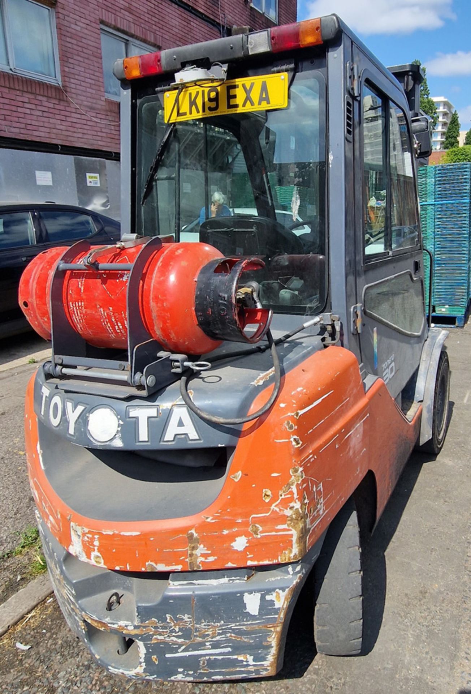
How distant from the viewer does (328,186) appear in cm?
222

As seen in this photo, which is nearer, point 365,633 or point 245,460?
point 245,460

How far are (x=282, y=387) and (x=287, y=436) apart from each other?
0.61 feet

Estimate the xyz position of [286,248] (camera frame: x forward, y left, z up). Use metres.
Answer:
(2.40, -0.24, 0.46)

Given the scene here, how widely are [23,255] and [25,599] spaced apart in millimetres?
5372

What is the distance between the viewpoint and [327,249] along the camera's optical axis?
2264 mm

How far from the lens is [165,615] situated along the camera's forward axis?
178cm

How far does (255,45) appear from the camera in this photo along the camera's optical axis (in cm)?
220

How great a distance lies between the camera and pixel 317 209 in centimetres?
228

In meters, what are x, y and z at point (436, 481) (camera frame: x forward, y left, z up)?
(3.66, -1.41, -0.95)

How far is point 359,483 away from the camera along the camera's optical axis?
2266 millimetres

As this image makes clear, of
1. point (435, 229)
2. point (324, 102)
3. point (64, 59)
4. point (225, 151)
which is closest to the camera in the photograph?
point (324, 102)

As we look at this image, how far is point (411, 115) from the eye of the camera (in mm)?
3594

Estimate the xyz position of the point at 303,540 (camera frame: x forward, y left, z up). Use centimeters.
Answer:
(172, -23, -64)

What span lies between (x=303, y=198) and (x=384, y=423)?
1.12 metres

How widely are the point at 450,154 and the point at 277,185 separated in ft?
119

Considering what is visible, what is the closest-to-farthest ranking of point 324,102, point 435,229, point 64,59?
1. point 324,102
2. point 435,229
3. point 64,59

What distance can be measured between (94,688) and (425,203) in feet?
25.0

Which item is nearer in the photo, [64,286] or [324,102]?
[64,286]

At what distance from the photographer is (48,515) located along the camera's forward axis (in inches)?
80.5

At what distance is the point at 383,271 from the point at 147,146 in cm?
141

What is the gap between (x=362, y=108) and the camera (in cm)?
236

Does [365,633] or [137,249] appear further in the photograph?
[365,633]
